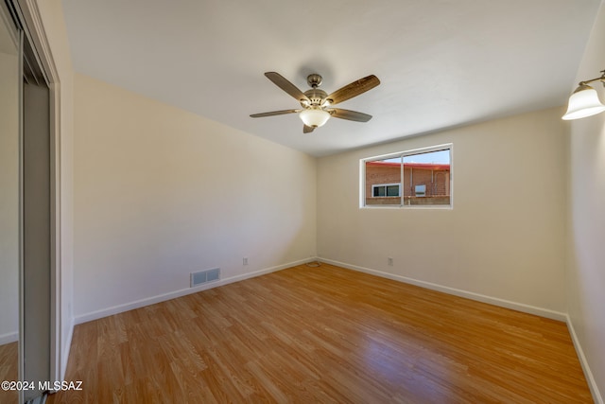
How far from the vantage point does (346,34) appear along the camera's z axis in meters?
1.66

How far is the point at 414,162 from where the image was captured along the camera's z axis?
358 cm

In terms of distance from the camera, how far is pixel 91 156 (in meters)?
2.46

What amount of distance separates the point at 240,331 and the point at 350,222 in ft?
9.06

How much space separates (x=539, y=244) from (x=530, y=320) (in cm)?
82

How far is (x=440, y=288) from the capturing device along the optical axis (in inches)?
126

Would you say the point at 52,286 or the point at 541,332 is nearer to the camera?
the point at 52,286

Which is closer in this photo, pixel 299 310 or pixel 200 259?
pixel 299 310

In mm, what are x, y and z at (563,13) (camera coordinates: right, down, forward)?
(1605, -1155, 1375)

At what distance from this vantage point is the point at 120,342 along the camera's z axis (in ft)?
6.75

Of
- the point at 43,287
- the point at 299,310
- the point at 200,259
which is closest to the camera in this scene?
the point at 43,287

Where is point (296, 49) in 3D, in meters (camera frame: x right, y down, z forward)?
(-0.05, -1.24, 1.83)

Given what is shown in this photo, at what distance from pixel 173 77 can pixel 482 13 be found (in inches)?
106

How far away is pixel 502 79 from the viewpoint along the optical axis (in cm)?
199

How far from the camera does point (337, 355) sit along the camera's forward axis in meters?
1.90

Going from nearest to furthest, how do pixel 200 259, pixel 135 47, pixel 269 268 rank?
pixel 135 47, pixel 200 259, pixel 269 268

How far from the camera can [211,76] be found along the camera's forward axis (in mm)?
2311

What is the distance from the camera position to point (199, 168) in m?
3.26

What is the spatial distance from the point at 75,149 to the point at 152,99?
1.02 m

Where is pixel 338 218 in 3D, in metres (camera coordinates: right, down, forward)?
(0.74, 0.33, 4.56)

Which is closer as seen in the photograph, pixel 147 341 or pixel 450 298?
pixel 147 341

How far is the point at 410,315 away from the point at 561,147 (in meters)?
2.42

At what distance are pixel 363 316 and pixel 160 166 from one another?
3.12 m
